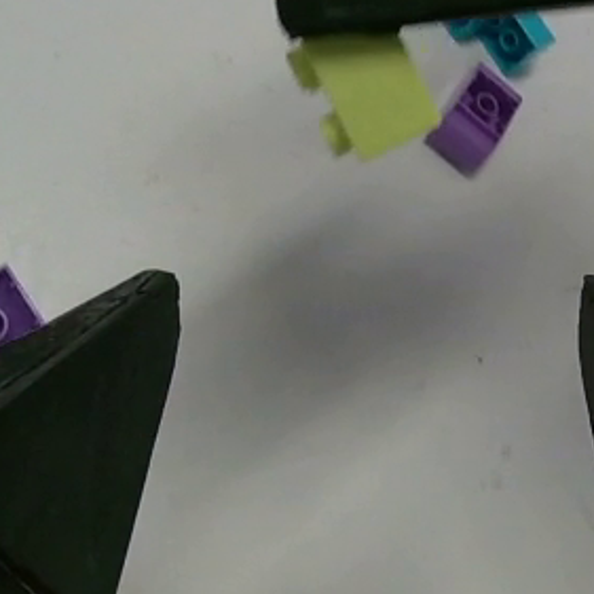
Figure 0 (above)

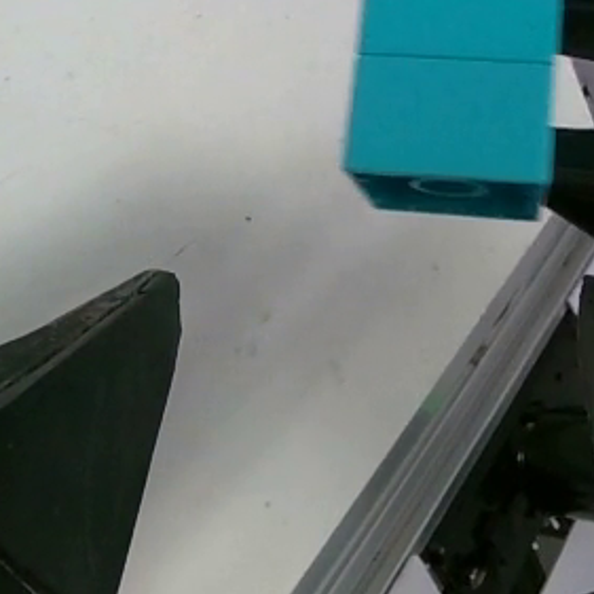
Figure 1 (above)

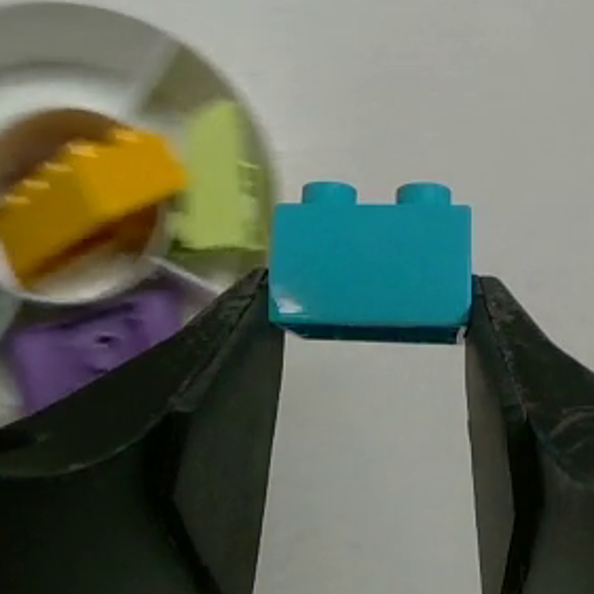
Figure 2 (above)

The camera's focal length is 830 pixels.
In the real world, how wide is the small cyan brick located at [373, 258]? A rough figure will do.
2 centimeters

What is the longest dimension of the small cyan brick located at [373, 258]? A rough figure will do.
3 centimeters

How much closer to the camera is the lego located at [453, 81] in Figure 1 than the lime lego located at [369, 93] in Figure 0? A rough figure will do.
4 centimeters

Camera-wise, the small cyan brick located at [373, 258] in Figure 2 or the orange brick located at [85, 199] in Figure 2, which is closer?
The small cyan brick

